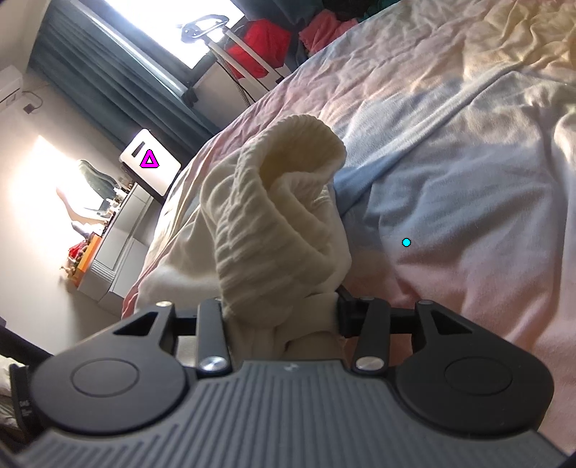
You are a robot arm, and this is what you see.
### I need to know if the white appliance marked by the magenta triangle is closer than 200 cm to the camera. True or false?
True

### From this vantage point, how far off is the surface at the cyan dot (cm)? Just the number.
19.3

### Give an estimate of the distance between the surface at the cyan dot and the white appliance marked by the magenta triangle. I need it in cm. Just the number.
160.0

